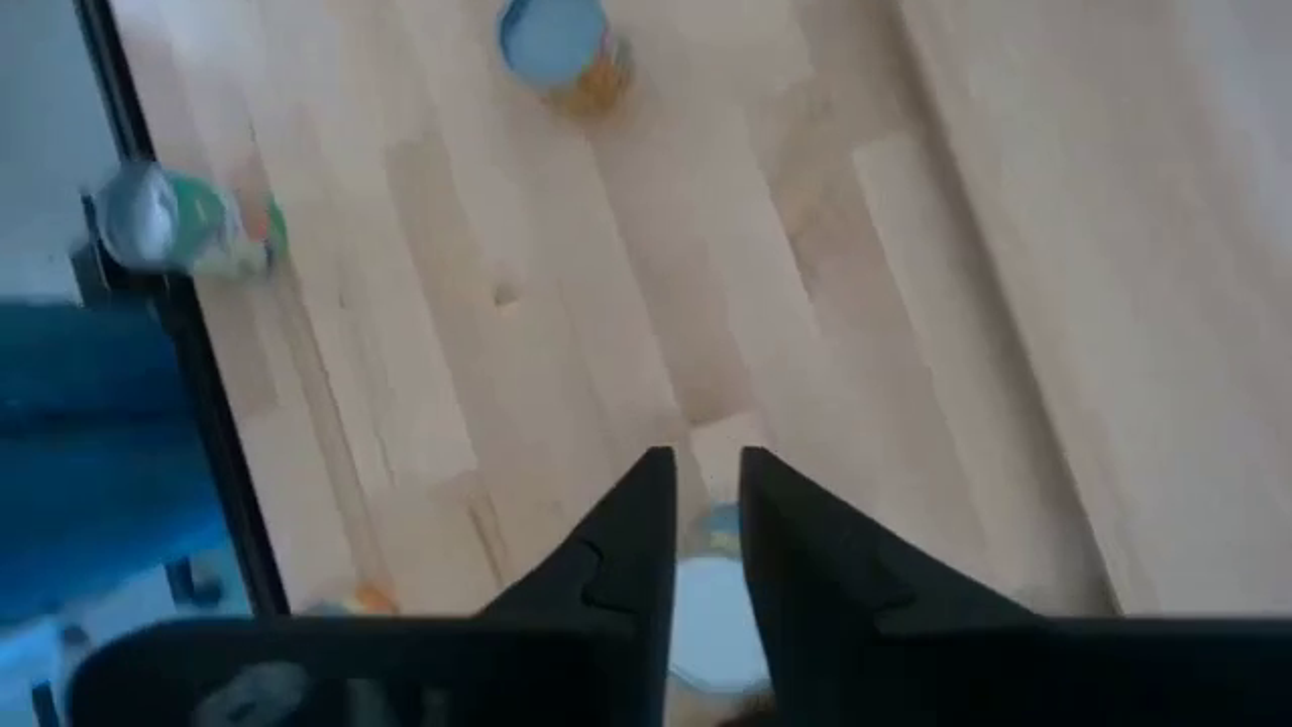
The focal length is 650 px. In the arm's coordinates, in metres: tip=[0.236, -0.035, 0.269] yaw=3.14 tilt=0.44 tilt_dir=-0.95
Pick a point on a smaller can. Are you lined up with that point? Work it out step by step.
Smaller can: pixel (562, 49)
Where the gripper would land: (794, 389)
Error right in the image: about -0.123 m
Error up in the image: about 0.189 m
Image right, in the arm's axes = (cos(yaw), sin(yaw)) = (cos(3.14), sin(3.14)) = (-1.000, 0.002)
Image up, in the arm's axes = (-sin(yaw), cos(yaw)) = (-0.002, -1.000)
Move = error right * image right + error up * image up = -0.123 * (-1.000, 0.002) + 0.189 * (-0.002, -1.000) = (0.123, -0.189) m
Target = tip + move = (0.236, -0.035) + (0.123, -0.189) = (0.359, -0.224) m
Length of the move = sqrt(0.123^2 + (-0.189)^2) = 0.225 m
Lined up (within 0.02 m)? 0.225 >= 0.02, so no
